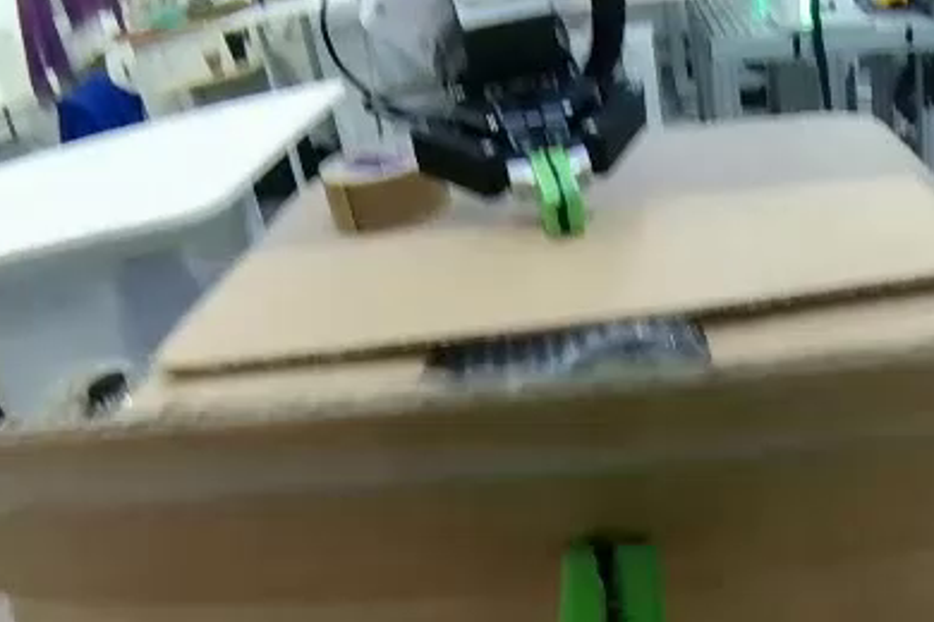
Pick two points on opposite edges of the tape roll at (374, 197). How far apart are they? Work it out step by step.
Real span ≈ 10.7 cm
Opposite edges: (326, 193), (446, 193)
Span in pixels = 446 - 326 = 120 px
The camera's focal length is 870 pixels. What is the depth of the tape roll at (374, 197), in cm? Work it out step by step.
Distance from the camera = focal length · real span / span in pixels = 870 · 10.7 / 120 = 77.6 cm
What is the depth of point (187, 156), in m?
1.22
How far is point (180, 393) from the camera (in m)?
0.33
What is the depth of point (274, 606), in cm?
20.7
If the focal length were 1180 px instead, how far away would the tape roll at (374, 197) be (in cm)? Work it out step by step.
Distance from the camera = focal length · real span / span in pixels = 1180 · 10.7 / 120 = 105.2 cm
